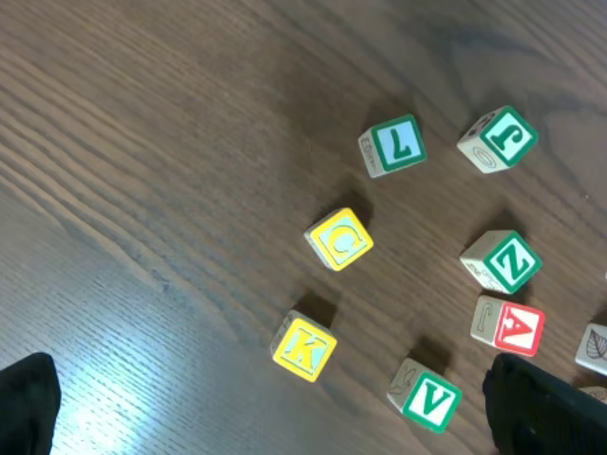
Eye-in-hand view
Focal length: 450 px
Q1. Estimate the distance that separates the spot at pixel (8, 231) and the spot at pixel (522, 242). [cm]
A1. 33.4 cm.

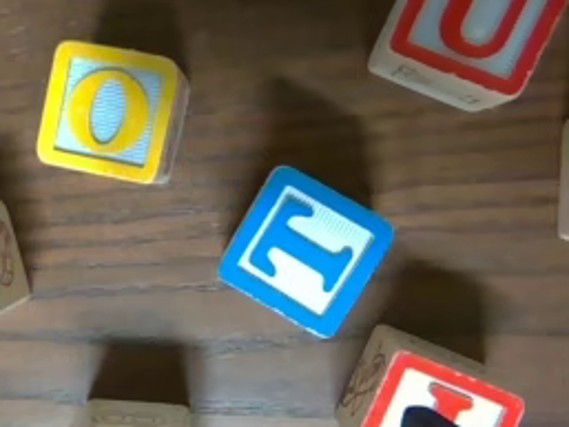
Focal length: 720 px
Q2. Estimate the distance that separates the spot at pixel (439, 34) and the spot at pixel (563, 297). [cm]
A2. 7.8 cm.

